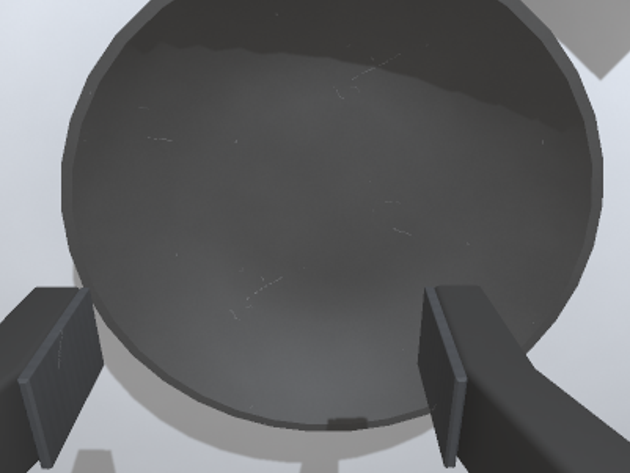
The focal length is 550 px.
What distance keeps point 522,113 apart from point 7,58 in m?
0.15

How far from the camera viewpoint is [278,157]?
0.17 meters

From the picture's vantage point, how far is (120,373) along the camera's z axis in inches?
8.31

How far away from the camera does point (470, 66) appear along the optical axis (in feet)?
0.49

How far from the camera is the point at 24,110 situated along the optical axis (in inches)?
6.51

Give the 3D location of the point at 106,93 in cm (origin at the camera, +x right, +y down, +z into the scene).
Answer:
(-5.3, -3.7, 13.7)

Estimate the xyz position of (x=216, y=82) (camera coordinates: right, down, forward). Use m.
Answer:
(-0.028, -0.044, 0.155)

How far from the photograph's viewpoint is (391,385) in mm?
187

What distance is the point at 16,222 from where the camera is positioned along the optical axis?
18.2cm

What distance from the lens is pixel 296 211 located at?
0.582 ft

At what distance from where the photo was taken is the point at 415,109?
0.534 feet

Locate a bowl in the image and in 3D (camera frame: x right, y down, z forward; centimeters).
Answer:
(325, 175), at (0.4, -2.0, 17.2)
